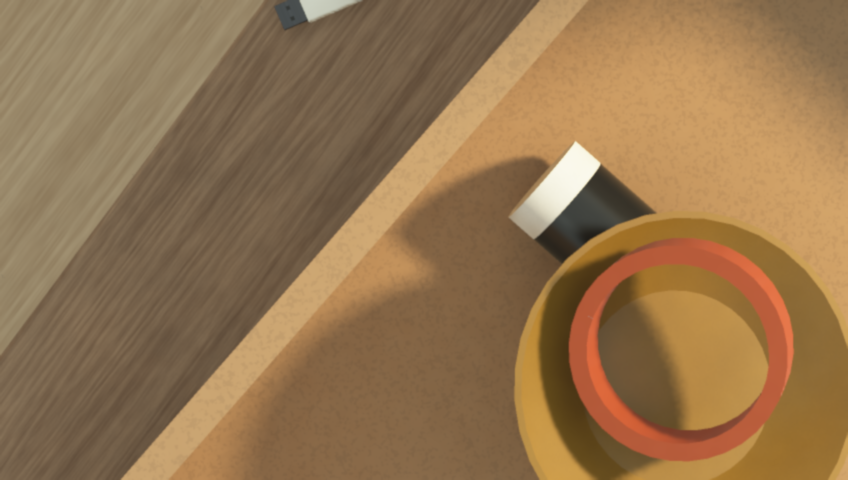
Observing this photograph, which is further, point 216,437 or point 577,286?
point 216,437

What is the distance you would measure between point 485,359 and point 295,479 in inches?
4.13

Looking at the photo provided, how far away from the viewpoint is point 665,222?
0.83 metres

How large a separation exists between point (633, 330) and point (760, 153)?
115 mm

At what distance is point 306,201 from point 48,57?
96.2 centimetres

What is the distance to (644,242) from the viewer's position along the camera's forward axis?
2.742ft

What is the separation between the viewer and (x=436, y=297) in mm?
901

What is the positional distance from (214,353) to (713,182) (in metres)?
0.25

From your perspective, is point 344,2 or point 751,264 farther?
point 344,2

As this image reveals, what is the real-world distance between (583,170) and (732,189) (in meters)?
0.08

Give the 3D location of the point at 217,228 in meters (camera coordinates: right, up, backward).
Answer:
(-0.096, 0.005, -0.903)

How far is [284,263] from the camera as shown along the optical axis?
0.90 meters

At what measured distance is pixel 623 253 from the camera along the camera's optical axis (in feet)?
2.74

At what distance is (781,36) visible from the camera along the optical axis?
0.90 m

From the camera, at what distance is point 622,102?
897mm

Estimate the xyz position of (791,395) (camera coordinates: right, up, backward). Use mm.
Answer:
(161, -68, -849)

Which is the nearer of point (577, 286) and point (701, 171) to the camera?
point (577, 286)

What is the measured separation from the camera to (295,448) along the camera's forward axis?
0.90 metres

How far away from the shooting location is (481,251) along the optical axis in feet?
2.95

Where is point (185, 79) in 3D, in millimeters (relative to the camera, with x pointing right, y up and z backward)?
(-222, 150, -1806)

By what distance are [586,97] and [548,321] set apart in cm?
12.5
